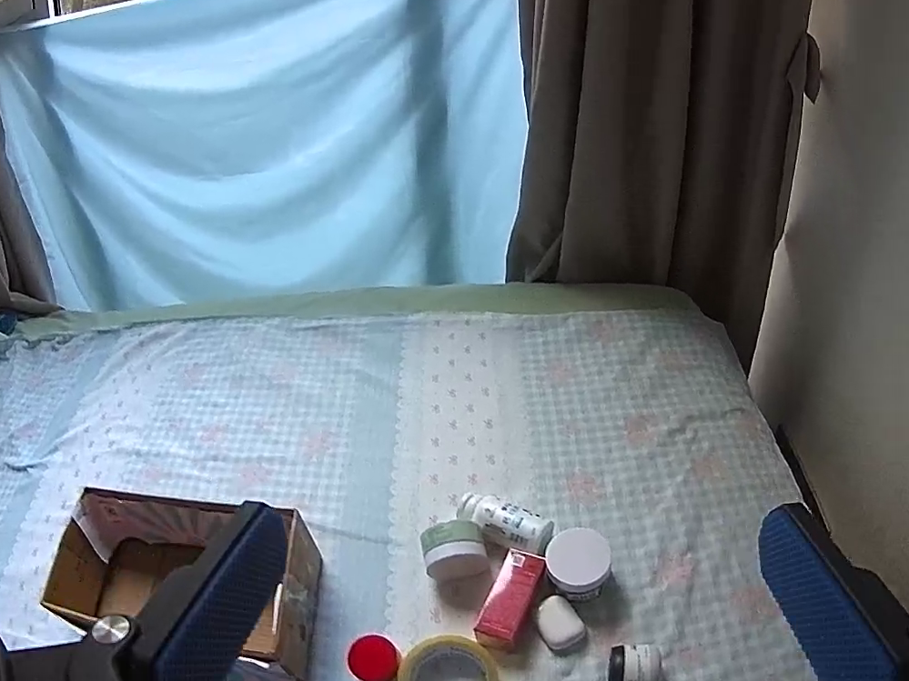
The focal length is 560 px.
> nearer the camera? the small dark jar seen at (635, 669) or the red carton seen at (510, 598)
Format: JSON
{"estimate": "small dark jar"}
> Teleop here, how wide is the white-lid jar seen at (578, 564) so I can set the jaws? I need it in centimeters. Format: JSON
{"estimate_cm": 6.7}
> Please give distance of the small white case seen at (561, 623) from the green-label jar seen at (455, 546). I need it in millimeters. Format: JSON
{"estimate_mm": 135}
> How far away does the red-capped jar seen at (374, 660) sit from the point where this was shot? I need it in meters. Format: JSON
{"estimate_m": 0.470}
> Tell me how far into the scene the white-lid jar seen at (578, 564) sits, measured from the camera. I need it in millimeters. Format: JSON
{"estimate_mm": 536}
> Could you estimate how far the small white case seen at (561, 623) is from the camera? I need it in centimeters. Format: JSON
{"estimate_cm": 51.7}
